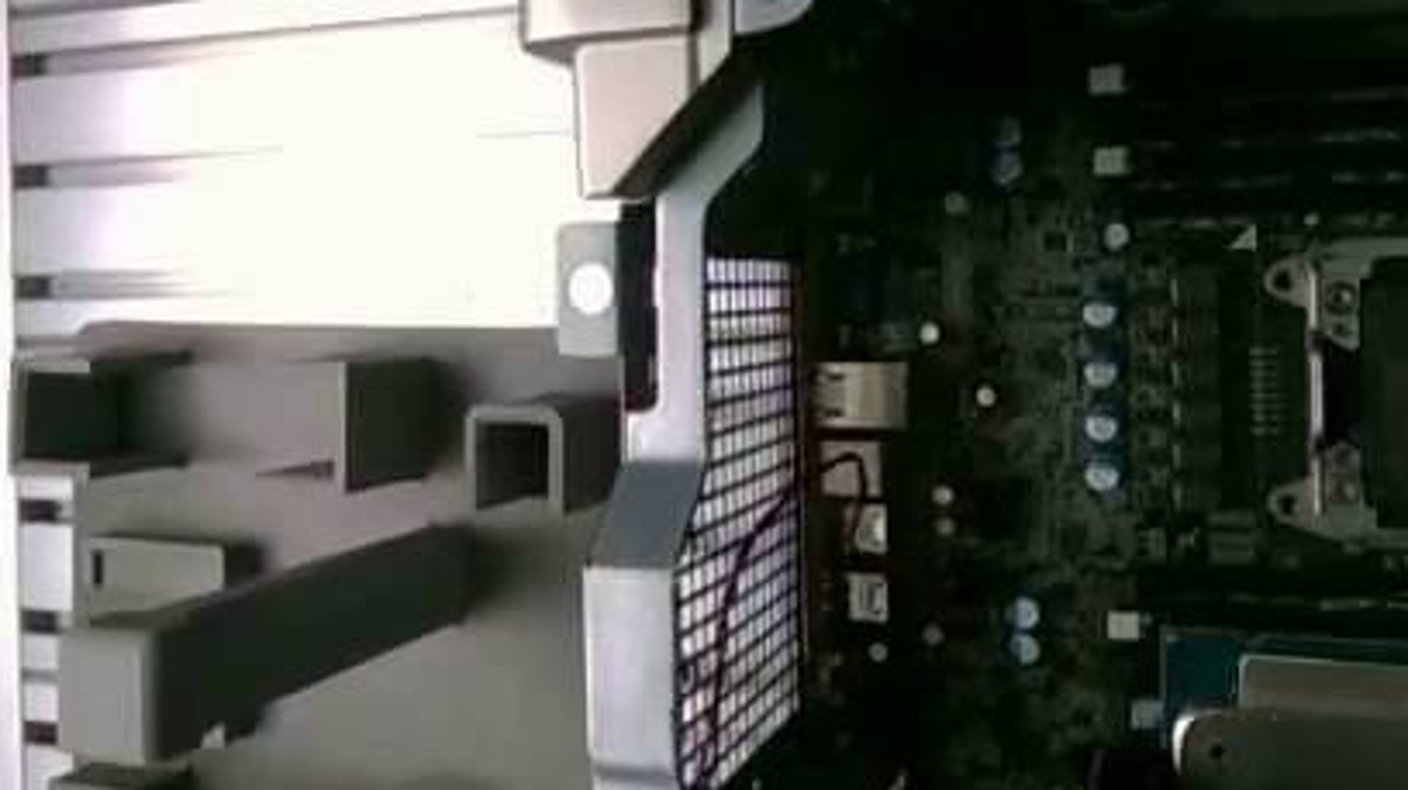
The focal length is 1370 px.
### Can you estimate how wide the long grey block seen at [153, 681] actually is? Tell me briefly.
Something like 1.0 in.

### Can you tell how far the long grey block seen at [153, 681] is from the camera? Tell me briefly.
Its depth is about 10.1 in.

